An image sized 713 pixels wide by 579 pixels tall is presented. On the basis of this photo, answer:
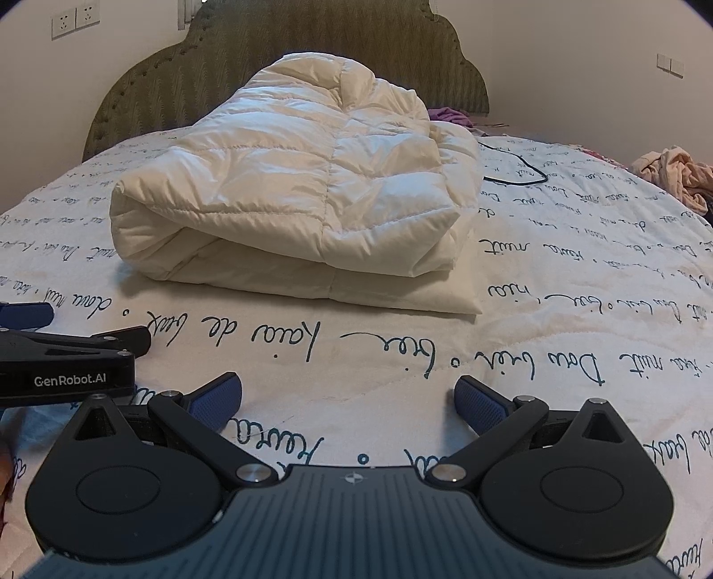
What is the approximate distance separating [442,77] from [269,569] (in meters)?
1.922

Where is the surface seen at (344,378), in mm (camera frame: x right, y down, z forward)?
(-5, 40, 163)

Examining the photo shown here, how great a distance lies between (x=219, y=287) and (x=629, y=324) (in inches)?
11.81

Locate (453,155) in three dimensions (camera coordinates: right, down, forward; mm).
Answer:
(83, -119, 251)

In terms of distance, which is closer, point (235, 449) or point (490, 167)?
point (235, 449)

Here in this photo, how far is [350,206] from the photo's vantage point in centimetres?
18.2

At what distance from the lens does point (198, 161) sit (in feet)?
0.591

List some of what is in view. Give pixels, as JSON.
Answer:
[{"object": "black cable", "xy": [514, 182]}]

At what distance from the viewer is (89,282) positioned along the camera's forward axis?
0.686 ft

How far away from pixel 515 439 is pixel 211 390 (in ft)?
0.317

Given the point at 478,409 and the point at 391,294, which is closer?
the point at 478,409

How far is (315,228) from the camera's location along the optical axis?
0.174 meters

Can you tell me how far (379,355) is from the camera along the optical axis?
175 millimetres

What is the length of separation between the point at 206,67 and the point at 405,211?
3.579 feet

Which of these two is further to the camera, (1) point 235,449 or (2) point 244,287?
(2) point 244,287

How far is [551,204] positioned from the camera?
363mm

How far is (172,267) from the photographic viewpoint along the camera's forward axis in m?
0.207

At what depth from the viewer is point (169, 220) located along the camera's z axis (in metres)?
0.176
